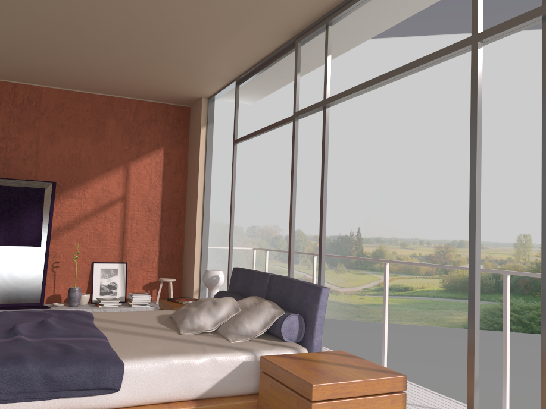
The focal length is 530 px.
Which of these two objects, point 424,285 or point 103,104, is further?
point 424,285

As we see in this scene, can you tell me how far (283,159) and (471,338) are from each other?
72.1 feet

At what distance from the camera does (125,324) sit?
3943 millimetres

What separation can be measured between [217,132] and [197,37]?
20.6 metres

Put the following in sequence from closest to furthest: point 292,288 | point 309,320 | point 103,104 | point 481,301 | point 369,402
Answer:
point 369,402 → point 309,320 → point 292,288 → point 103,104 → point 481,301

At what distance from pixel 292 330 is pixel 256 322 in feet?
0.84

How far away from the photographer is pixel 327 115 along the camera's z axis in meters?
4.47

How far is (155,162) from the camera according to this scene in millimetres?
7641

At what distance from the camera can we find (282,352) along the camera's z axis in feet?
10.6

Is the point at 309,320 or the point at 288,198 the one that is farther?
the point at 288,198

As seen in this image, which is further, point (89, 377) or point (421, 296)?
point (421, 296)

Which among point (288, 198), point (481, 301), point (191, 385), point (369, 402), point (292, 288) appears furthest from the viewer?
point (288, 198)

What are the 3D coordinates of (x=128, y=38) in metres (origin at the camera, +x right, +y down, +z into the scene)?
(-1.42, -1.64, 5.21)

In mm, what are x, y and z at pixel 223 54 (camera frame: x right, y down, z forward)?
(-523, -1584, 5584)

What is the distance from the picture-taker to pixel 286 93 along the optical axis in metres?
24.8

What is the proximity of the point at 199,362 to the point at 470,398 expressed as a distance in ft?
4.89

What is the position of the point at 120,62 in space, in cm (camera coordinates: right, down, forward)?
(-171, -160, 595)

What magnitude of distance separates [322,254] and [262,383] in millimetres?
1575

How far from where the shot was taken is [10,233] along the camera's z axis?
6.44 m

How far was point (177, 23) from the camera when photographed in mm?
4790

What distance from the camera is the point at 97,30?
5.04 meters

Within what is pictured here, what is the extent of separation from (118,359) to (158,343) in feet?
1.48

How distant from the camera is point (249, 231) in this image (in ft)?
81.3
